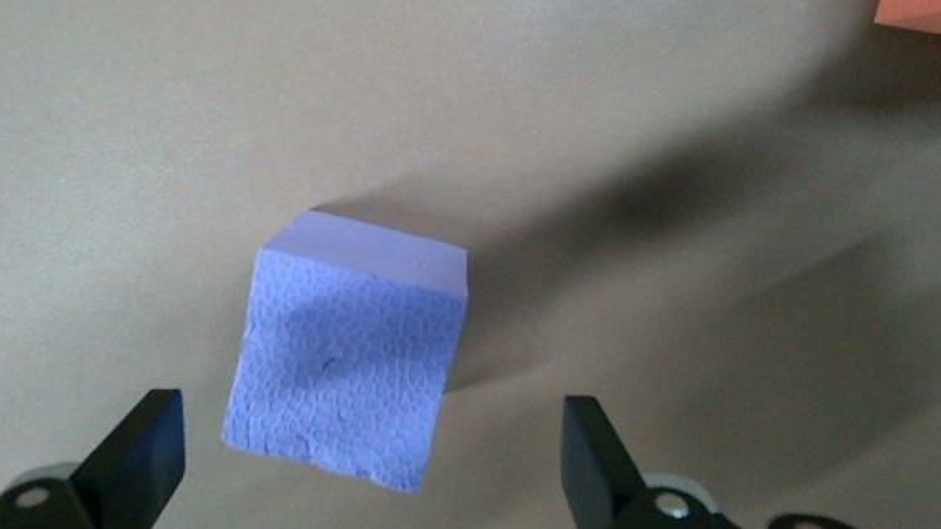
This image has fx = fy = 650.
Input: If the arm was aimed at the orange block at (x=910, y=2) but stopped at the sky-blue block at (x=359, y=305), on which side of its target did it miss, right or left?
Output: left
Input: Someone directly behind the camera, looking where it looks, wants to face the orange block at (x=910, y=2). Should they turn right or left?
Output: right
